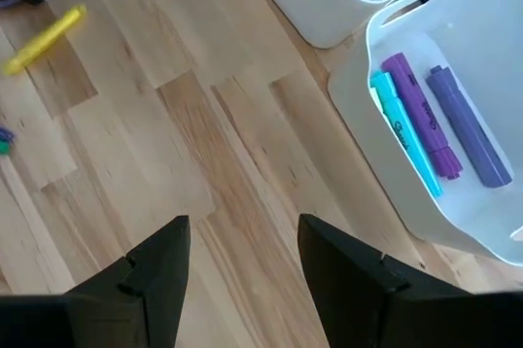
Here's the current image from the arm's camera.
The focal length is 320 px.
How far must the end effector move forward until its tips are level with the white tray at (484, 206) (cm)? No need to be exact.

15 centimetres.

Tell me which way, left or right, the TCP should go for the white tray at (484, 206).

Right.

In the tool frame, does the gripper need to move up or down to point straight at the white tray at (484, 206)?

Down.

